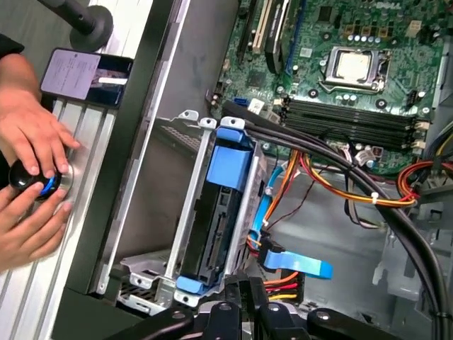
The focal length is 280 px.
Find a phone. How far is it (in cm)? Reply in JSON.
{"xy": [92, 78], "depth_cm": 42.4}
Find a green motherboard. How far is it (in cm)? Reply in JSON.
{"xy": [367, 57], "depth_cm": 32.1}
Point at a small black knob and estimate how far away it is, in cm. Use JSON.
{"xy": [21, 180], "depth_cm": 37.6}
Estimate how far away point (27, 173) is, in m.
0.376
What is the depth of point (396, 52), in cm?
31.9
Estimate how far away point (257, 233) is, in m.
0.252
